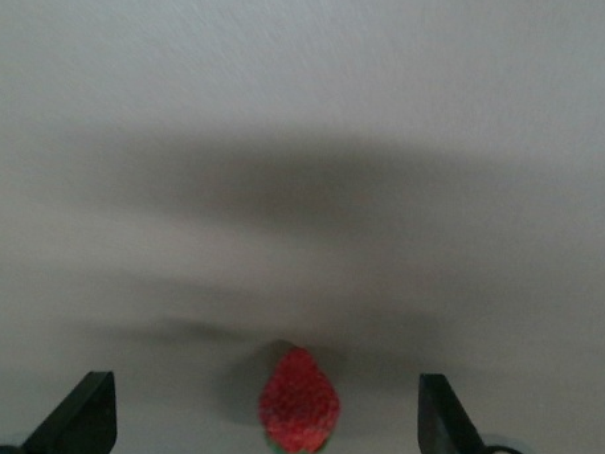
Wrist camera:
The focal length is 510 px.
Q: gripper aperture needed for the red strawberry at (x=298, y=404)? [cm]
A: Probably around 2.8 cm.
